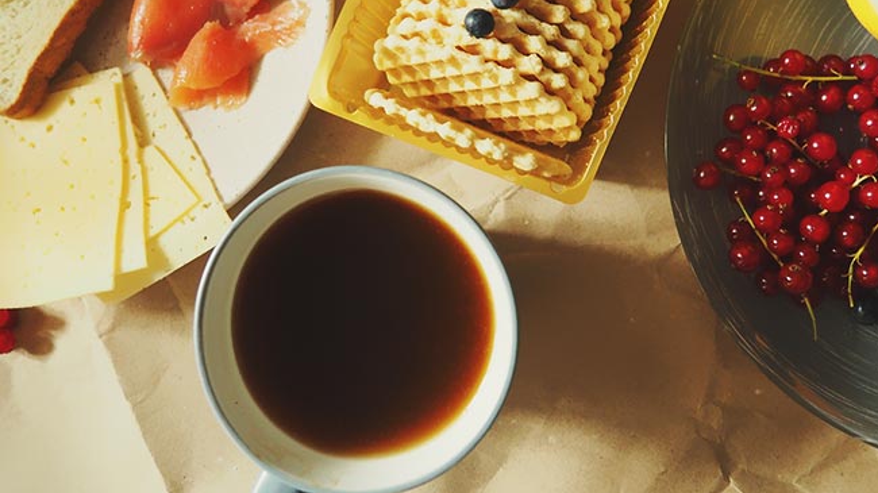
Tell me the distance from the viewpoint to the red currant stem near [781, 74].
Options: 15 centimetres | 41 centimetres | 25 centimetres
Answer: 41 centimetres
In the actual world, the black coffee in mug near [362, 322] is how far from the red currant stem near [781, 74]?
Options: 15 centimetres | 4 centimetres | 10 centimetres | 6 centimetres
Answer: 15 centimetres
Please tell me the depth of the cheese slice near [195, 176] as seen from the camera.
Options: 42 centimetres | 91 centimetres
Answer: 42 centimetres
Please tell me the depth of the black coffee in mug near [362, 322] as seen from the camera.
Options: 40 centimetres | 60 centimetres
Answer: 40 centimetres
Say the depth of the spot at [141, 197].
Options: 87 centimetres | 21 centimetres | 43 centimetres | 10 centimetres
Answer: 43 centimetres
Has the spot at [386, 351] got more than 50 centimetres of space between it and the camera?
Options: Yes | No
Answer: No
